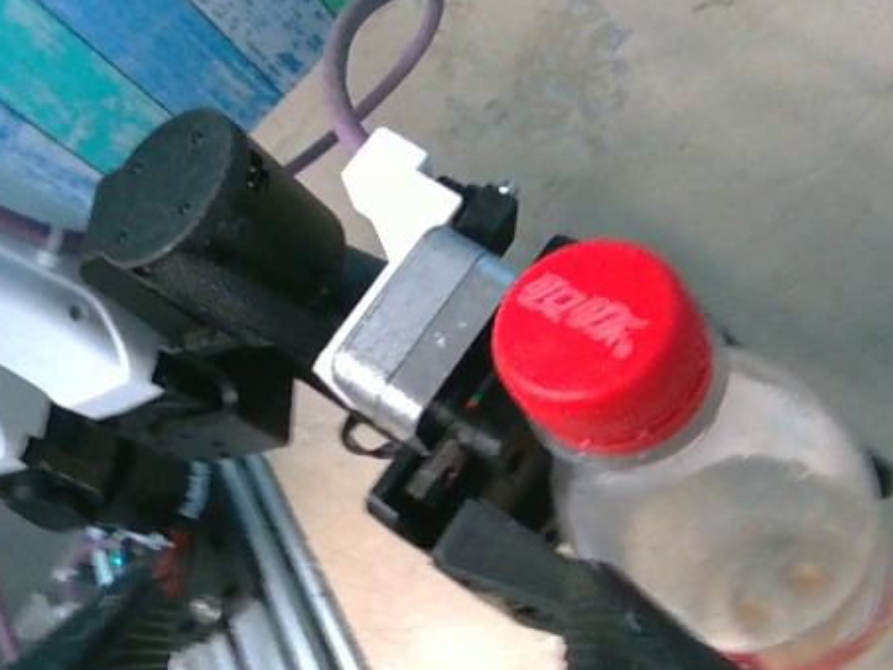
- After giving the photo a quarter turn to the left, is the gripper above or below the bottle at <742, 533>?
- below
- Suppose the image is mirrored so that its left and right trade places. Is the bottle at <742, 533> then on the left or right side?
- left
